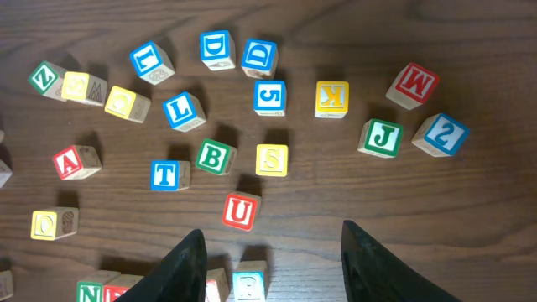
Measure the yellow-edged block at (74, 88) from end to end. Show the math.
Actual size ~ 3.0 cm
Endpoints: (73, 99), (77, 72)
Size in the image = sqrt((77 - 73)**2 + (99 - 72)**2) = 27 px
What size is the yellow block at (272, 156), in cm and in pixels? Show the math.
Actual size ~ 3.0 cm
Endpoints: (271, 175), (273, 144)
Size in the image = sqrt((273 - 271)**2 + (175 - 144)**2) = 31 px
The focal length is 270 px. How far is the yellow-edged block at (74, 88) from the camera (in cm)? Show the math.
Distance = focal length * actual size / size in the image = 270 * 3.0 / 27 = 30.0 cm
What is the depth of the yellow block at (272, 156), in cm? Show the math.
Distance = focal length * actual size / size in the image = 270 * 3.0 / 31 = 26.1 cm
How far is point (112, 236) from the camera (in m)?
0.313
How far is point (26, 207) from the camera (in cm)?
33.1
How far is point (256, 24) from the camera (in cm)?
30.5
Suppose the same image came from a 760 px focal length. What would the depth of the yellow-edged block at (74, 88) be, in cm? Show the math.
Distance = focal length * actual size / size in the image = 760 * 3.0 / 27 = 84.4 cm
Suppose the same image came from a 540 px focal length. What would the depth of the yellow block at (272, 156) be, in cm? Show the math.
Distance = focal length * actual size / size in the image = 540 * 3.0 / 31 = 52.3 cm
